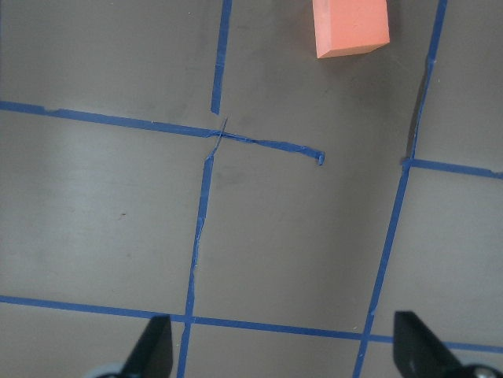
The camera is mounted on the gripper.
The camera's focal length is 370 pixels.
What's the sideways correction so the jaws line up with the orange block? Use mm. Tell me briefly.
79 millimeters right to line up with the orange block.
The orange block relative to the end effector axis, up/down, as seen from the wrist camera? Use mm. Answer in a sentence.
Offset is 193 millimeters up.
